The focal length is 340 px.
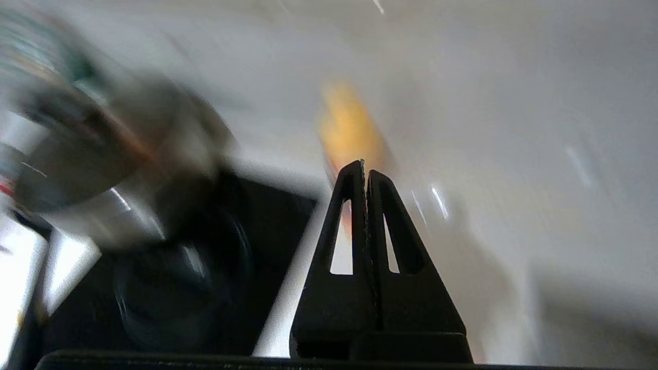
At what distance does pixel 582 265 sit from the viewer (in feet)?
1.33

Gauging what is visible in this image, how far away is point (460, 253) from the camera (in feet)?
1.42

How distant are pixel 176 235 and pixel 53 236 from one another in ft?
0.65

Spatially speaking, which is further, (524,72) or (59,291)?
(59,291)

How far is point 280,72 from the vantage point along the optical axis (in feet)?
1.56

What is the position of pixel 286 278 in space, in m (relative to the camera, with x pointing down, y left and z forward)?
(0.119, 0.060, 0.446)

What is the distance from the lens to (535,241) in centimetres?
42.8

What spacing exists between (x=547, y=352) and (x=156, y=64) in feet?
2.27

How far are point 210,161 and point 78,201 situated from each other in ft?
0.62

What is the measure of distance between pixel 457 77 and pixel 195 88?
0.42 metres

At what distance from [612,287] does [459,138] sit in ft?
0.81

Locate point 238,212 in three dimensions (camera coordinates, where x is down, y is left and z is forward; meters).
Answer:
(0.036, 0.142, 0.517)

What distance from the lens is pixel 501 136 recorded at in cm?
41.4

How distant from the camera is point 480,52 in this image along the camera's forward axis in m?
0.34

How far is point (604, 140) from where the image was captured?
35.9 cm

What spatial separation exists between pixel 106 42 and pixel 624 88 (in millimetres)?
717

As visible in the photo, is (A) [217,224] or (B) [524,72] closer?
(B) [524,72]

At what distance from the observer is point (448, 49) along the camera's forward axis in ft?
1.17

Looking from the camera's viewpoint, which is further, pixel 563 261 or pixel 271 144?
pixel 271 144

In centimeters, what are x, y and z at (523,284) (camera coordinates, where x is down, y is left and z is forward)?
(11.6, -23.3, 40.3)

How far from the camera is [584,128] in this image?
35.9 centimetres
